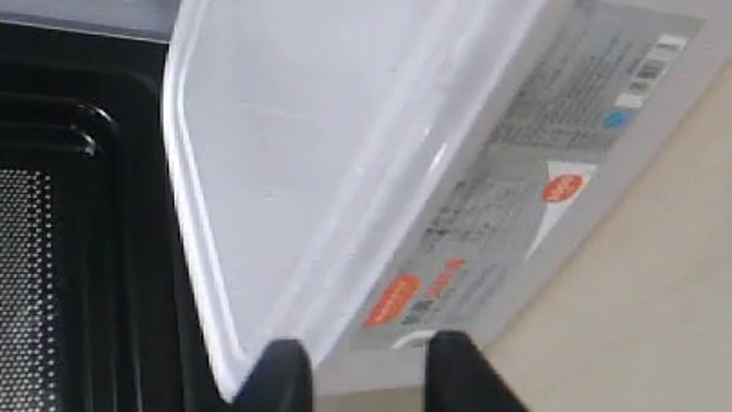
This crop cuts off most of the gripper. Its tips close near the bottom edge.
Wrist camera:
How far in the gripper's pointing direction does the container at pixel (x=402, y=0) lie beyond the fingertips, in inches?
Looks like 2.8in.

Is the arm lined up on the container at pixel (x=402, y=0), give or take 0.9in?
No

